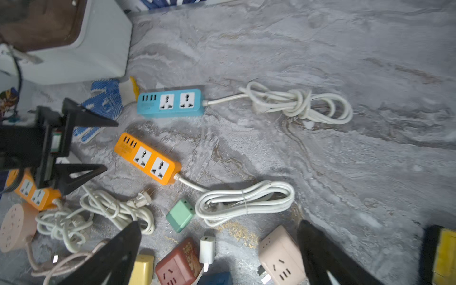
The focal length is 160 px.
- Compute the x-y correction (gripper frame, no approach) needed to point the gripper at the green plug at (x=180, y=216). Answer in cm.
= 8.4 left; 17.9 down
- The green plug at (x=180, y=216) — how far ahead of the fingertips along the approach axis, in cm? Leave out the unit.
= 15.8
